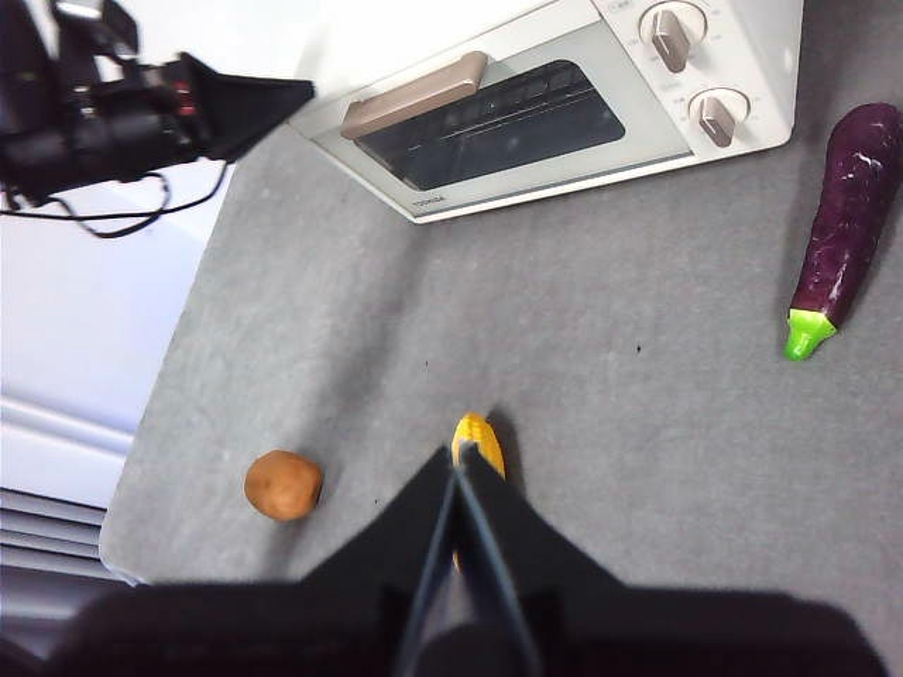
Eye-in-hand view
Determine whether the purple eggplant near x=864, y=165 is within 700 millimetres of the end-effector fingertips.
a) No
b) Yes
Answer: b)
